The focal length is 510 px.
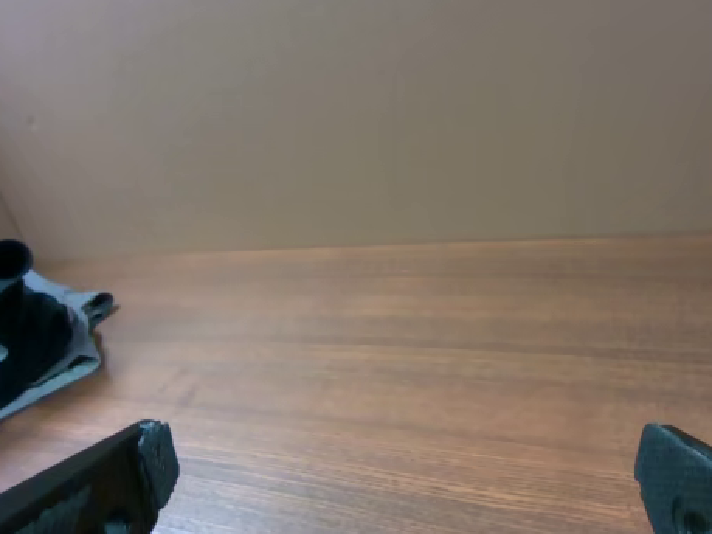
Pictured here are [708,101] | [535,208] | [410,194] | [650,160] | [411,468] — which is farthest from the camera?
[410,194]

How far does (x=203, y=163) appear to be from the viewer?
2.428 feet

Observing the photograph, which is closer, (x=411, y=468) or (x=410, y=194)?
(x=411, y=468)

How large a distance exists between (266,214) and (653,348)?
53.4 centimetres

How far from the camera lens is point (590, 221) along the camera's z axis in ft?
1.821

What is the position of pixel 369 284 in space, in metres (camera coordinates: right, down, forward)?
(0.018, 0.021, 0.586)

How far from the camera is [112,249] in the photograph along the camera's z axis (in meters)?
0.918

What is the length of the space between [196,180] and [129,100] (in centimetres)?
14.0

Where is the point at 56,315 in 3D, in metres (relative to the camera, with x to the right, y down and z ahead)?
(-0.301, 0.049, 0.539)

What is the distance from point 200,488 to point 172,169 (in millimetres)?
530

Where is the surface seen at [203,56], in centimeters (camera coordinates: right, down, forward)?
(-19.1, -26.7, 65.5)

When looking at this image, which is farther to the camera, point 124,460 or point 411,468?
point 411,468

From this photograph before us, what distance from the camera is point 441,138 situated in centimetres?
58.0

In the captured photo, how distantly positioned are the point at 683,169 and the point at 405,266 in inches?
12.57

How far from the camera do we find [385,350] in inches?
18.12

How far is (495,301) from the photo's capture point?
1.602 ft

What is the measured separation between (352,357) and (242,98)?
1.270ft

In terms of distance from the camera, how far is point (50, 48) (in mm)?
751

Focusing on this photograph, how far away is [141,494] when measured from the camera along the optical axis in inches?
3.50

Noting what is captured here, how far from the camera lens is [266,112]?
2.161 feet

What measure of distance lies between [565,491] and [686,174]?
37.9cm

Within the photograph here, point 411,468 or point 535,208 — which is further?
point 535,208

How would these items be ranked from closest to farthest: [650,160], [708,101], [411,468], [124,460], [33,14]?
1. [124,460]
2. [411,468]
3. [708,101]
4. [650,160]
5. [33,14]
